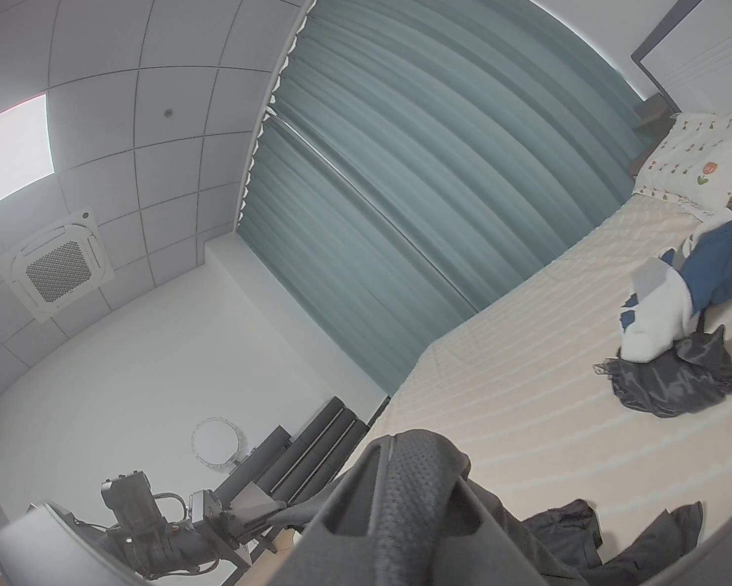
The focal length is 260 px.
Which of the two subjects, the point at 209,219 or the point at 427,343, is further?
the point at 209,219

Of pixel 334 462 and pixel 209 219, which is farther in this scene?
pixel 209 219

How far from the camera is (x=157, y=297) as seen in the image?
2616 mm

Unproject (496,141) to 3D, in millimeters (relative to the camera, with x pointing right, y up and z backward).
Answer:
(735, 894, -1254)

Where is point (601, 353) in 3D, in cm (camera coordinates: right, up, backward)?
(52.2, -13.0, -42.1)

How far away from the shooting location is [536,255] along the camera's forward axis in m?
1.397

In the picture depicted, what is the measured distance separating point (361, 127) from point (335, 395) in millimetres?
2523

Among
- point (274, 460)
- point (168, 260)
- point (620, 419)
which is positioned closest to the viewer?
point (620, 419)

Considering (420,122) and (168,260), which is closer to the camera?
(420,122)

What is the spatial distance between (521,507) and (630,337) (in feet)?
1.182

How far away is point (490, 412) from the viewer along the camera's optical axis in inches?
24.21

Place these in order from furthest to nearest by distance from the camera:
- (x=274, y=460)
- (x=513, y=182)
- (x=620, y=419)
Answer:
(x=274, y=460) → (x=513, y=182) → (x=620, y=419)

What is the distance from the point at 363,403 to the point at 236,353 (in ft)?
5.095

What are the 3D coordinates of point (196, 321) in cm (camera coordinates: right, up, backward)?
(-197.3, -31.4, -270.5)

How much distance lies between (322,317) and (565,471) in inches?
109.21

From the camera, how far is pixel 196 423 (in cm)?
216.1

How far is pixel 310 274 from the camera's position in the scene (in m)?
2.713

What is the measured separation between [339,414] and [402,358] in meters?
0.918

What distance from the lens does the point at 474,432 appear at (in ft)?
1.962

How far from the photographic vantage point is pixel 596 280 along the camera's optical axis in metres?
0.630

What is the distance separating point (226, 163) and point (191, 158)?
404 millimetres

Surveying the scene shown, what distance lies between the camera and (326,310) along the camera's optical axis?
2.825m

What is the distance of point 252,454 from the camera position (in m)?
2.009
